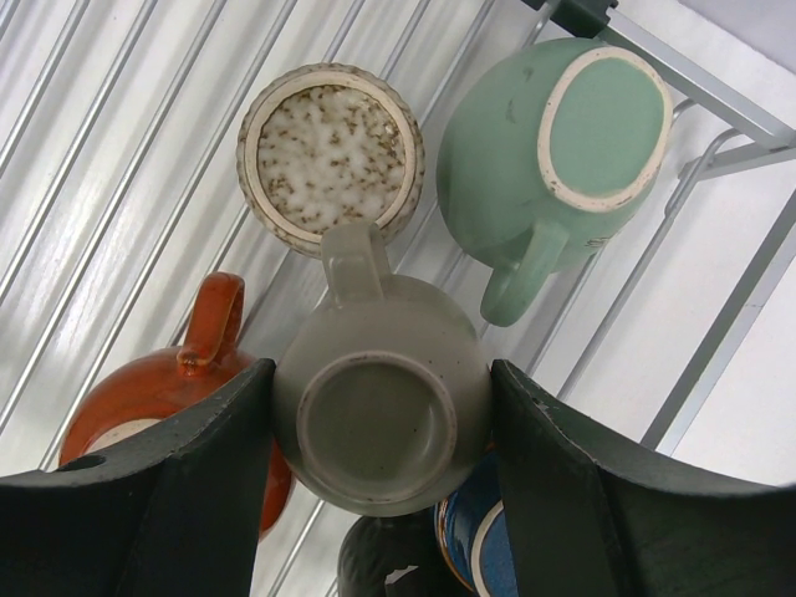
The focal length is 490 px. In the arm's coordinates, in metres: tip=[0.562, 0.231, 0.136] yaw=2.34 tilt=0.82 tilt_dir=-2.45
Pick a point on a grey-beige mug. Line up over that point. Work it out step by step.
Grey-beige mug: at (382, 388)
Where the gripper would land: (385, 368)
Offset right in the picture: about -0.003 m
Offset up in the picture: about 0.001 m
Picture right, in the arm's axes = (cos(yaw), sin(yaw)) = (cos(2.34), sin(2.34)) = (-0.696, 0.718)
Picture up, in the arm's axes = (-sin(yaw), cos(yaw)) = (-0.718, -0.696)
Move = offset right * picture right + offset up * picture up = -0.003 * (-0.696, 0.718) + 0.001 * (-0.718, -0.696) = (0.001, -0.003) m
Goal = tip + move = (0.562, 0.231) + (0.001, -0.003) = (0.563, 0.228) m
Length of the move = sqrt(0.001^2 + (-0.003)^2) = 0.003 m
Lined up before the move (within 0.02 m)? 0.003 < 0.02, so yes
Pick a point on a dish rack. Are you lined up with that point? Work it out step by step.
Dish rack: at (126, 96)
Where the gripper would land: (385, 368)
Offset right in the picture: about -0.121 m
Offset up in the picture: about 0.115 m
Picture right, in the arm's axes = (cos(yaw), sin(yaw)) = (cos(2.34), sin(2.34)) = (-0.696, 0.718)
Picture up, in the arm's axes = (-sin(yaw), cos(yaw)) = (-0.718, -0.696)
Move = offset right * picture right + offset up * picture up = -0.121 * (-0.696, 0.718) + 0.115 * (-0.718, -0.696) = (0.002, -0.167) m
Goal = tip + move = (0.562, 0.231) + (0.002, -0.167) = (0.564, 0.064) m
Length of the move = sqrt(0.002^2 + (-0.167)^2) = 0.167 m
Lined up (within 0.02 m)? 0.167 >= 0.02, so no
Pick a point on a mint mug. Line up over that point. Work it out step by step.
Mint mug: at (551, 149)
Where the gripper would land: (385, 368)
Offset right in the picture: about 0.051 m
Offset up in the picture: about 0.067 m
Picture right, in the arm's axes = (cos(yaw), sin(yaw)) = (cos(2.34), sin(2.34)) = (-0.696, 0.718)
Picture up, in the arm's axes = (-sin(yaw), cos(yaw)) = (-0.718, -0.696)
Move = offset right * picture right + offset up * picture up = 0.051 * (-0.696, 0.718) + 0.067 * (-0.718, -0.696) = (-0.084, -0.010) m
Goal = tip + move = (0.562, 0.231) + (-0.084, -0.010) = (0.478, 0.221) m
Length of the move = sqrt((-0.084)^2 + (-0.010)^2) = 0.085 m
Lined up before the move (within 0.02 m)? 0.085 >= 0.02, so no
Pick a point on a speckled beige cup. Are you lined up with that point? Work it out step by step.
Speckled beige cup: at (368, 174)
Where the gripper would land: (385, 368)
Offset right in the picture: about -0.005 m
Offset up in the picture: about 0.063 m
Picture right, in the arm's axes = (cos(yaw), sin(yaw)) = (cos(2.34), sin(2.34)) = (-0.696, 0.718)
Picture up, in the arm's axes = (-sin(yaw), cos(yaw)) = (-0.718, -0.696)
Move = offset right * picture right + offset up * picture up = -0.005 * (-0.696, 0.718) + 0.063 * (-0.718, -0.696) = (-0.042, -0.047) m
Goal = tip + move = (0.562, 0.231) + (-0.042, -0.047) = (0.520, 0.184) m
Length of the move = sqrt((-0.042)^2 + (-0.047)^2) = 0.063 m
Lined up (within 0.02 m)? 0.063 >= 0.02, so no
